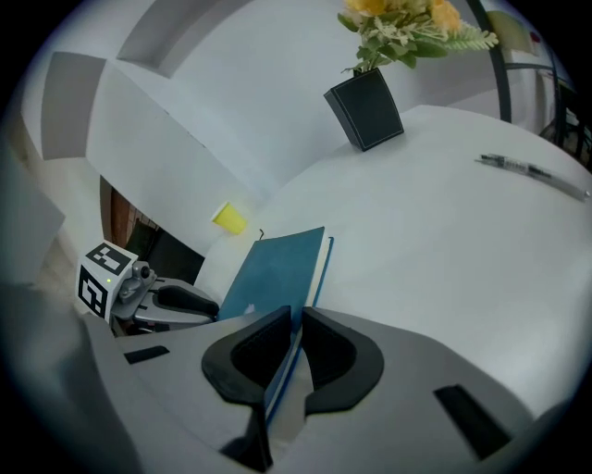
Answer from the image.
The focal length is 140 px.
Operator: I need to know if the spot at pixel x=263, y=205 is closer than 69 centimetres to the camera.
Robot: Yes.
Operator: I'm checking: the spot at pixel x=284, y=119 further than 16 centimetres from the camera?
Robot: Yes.
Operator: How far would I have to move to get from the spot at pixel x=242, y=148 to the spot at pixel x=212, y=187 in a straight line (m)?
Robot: Best guess: 0.198 metres.
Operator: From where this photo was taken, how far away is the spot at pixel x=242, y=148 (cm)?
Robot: It's about 42.7 centimetres away.
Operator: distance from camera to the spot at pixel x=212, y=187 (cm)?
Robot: It's 34.5 centimetres away.
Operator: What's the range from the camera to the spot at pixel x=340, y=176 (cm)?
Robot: It's roughly 21.4 centimetres from the lens.
